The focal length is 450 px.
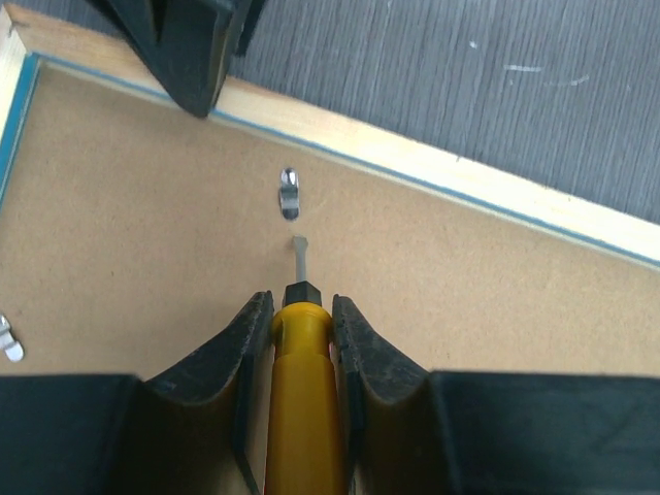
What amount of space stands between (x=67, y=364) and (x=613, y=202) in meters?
0.26

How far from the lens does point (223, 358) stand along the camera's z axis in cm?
8.9

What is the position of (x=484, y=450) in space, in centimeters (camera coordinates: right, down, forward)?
(1.1, 1.5, 3.4)

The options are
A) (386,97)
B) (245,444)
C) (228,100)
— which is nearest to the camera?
(245,444)

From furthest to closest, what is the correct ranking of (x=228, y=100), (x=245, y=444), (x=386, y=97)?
(x=386, y=97), (x=228, y=100), (x=245, y=444)

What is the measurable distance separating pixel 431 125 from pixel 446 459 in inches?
7.23

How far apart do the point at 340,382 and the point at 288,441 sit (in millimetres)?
22

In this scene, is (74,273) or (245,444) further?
(74,273)

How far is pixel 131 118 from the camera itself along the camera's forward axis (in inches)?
7.30

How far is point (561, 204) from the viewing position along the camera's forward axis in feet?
0.62

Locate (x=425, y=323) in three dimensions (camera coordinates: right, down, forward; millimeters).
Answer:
(42, 33, 198)

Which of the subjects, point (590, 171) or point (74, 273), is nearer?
point (74, 273)

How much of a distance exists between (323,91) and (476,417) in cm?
18.4

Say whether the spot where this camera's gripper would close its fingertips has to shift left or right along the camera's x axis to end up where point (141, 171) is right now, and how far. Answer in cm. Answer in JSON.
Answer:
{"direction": "left", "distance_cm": 7.1}

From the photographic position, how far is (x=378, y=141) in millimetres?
182

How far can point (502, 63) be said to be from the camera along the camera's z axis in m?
0.20

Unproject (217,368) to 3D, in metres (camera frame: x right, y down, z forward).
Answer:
(-0.022, 0.023, 0.083)

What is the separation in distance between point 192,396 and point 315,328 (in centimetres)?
6.0

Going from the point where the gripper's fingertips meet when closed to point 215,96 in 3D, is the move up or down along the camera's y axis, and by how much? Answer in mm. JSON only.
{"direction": "up", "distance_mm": 74}

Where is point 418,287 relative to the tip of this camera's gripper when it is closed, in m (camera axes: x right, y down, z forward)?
(0.049, -0.001, 0.048)

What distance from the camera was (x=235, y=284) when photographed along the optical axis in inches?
7.58

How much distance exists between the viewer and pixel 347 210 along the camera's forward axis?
0.634 ft

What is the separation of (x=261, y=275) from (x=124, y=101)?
0.10m

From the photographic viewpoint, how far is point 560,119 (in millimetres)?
206

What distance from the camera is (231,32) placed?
0.12 m

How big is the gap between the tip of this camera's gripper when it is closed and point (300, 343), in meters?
0.03
